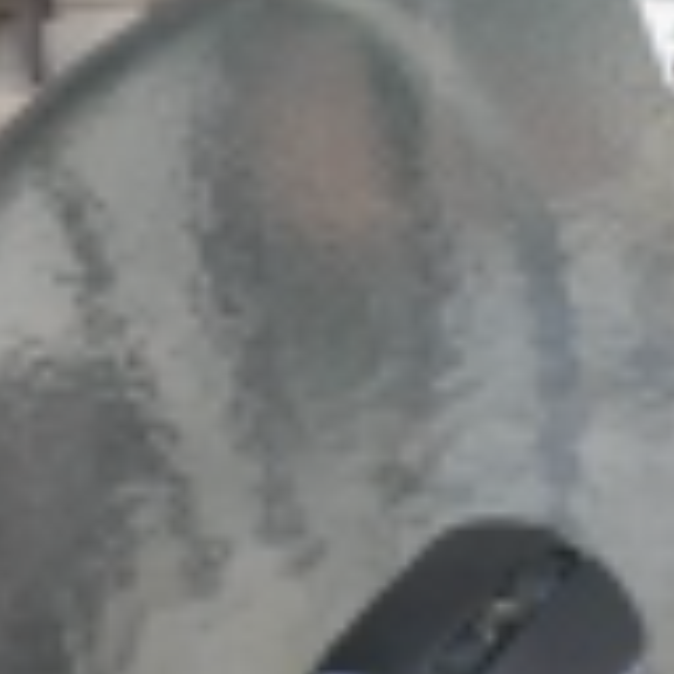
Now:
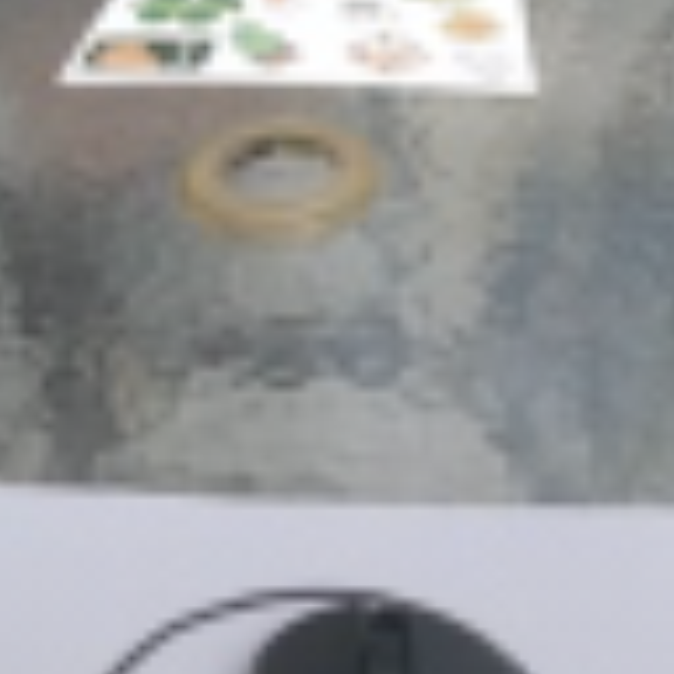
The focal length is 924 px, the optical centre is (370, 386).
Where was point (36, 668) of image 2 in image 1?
out of view
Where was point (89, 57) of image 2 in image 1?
out of view
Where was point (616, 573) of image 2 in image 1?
out of view
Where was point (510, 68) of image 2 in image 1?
out of view
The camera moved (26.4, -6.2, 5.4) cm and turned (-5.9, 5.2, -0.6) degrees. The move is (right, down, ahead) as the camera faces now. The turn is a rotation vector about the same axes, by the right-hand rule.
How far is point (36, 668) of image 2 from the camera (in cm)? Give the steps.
Match in image 1: out of view, so can't triangulate
Estimated depth ≈ 21.6 cm
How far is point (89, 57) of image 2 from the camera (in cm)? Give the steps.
Match in image 1: out of view, so can't triangulate
Estimated depth ≈ 40.8 cm
